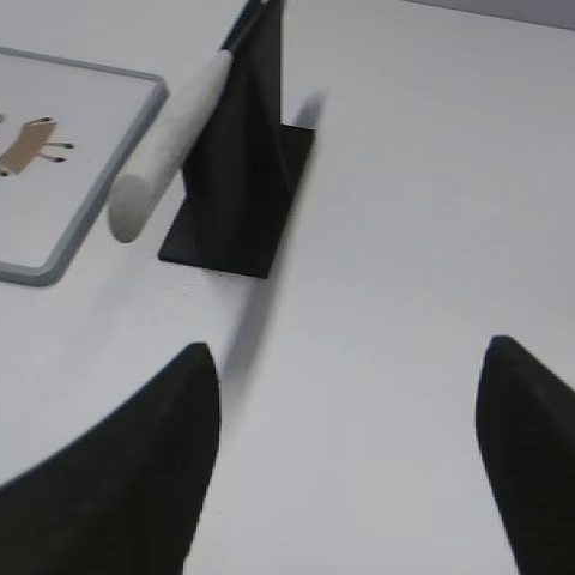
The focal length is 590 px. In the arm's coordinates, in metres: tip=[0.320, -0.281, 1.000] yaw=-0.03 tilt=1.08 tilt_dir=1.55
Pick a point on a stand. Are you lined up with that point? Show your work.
Stand: pixel (236, 167)
Going straight down, the gripper lands: below the image
Error right in the image ~ -0.072 m
Error up in the image ~ 0.226 m
Image right, in the arm's axes = (cos(yaw), sin(yaw)) = (cos(-0.03), sin(-0.03)) = (1.000, -0.030)
Image up, in the arm's axes = (-sin(yaw), cos(yaw)) = (0.030, 1.000)
Move = error right * image right + error up * image up = -0.072 * (1.000, -0.030) + 0.226 * (0.030, 1.000) = (-0.065, 0.228) m
New position = tip + move = (0.320, -0.281) + (-0.065, 0.228) = (0.255, -0.053) m
Distance to move = sqrt((-0.065)**2 + 0.228**2) = 0.237 m
Lined up (within 0.02 m)? 0.237 >= 0.02, so no
